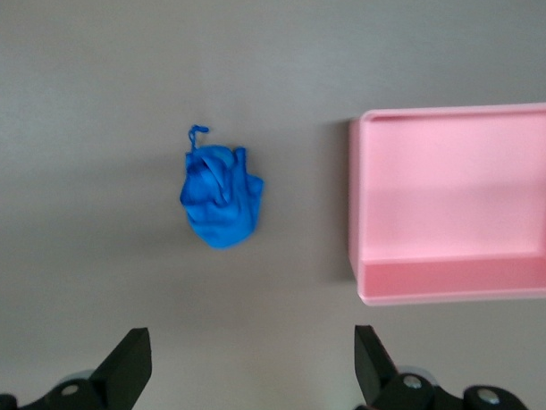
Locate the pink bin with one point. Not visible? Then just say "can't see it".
(x=452, y=280)
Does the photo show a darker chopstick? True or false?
False.
